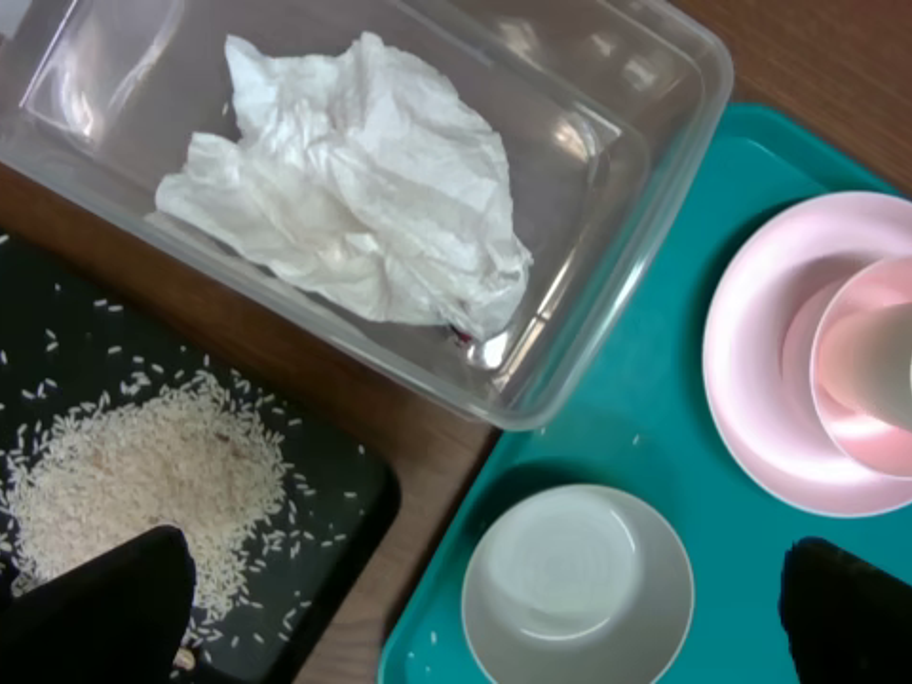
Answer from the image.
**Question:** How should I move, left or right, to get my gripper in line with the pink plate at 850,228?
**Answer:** right

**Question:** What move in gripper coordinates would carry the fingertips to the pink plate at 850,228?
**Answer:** right: 0.212 m / down: 0.026 m / forward: 0.284 m

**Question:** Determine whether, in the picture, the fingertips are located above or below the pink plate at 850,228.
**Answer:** below

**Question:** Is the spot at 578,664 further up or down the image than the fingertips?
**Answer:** down

